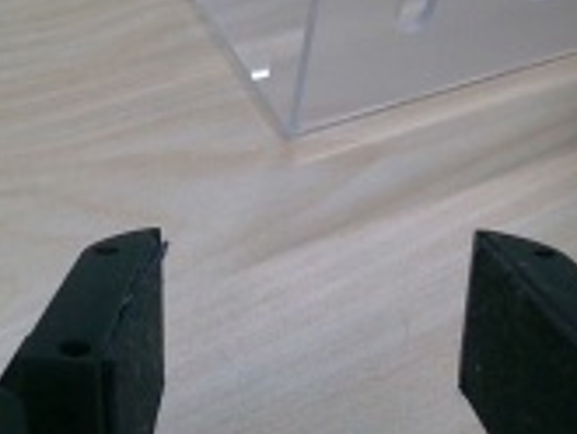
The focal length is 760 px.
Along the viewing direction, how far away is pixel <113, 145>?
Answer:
Depth: 189mm.
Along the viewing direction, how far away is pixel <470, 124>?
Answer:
Depth: 210mm.
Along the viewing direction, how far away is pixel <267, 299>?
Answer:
Depth: 166mm.
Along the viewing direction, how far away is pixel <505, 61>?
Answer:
Depth: 219mm.
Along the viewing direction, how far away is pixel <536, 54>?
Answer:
Depth: 223mm.
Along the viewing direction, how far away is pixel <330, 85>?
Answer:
Depth: 188mm.
